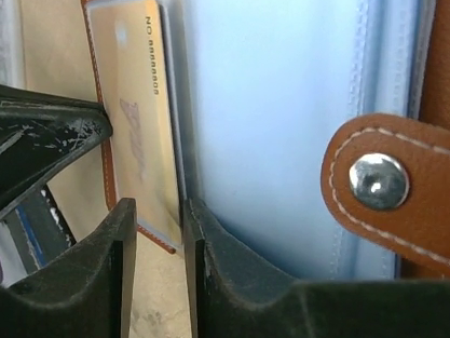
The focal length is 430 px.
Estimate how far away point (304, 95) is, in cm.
9.2
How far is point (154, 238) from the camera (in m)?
0.18
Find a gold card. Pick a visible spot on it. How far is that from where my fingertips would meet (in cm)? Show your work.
Where the fingertips would meet: pixel (159, 205), depth ≈ 15.0 cm
Gold card: pixel (125, 27), depth ≈ 14.6 cm
Forward = object depth - fingertip depth = 14.6 - 15.0 = -0.4 cm
Right of the fingertips ≈ -1.2 cm
Down from the fingertips ≈ -6.2 cm
Straight-line distance = √(forward² + right² + down²) = √((-0.4)² + (-1.2)² + (-6.2)²) = 6.3 cm
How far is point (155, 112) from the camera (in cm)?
14.2
